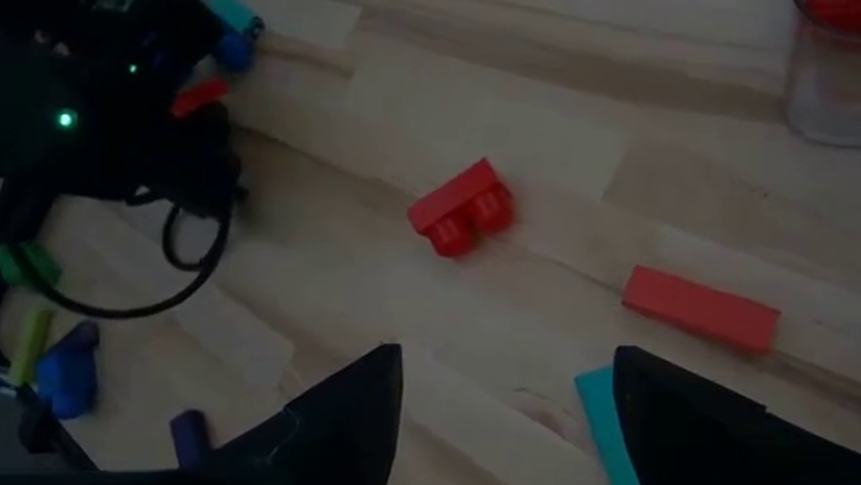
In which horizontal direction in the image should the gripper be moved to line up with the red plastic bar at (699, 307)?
right

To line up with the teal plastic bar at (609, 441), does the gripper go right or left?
right

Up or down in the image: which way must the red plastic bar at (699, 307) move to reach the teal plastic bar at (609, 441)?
down

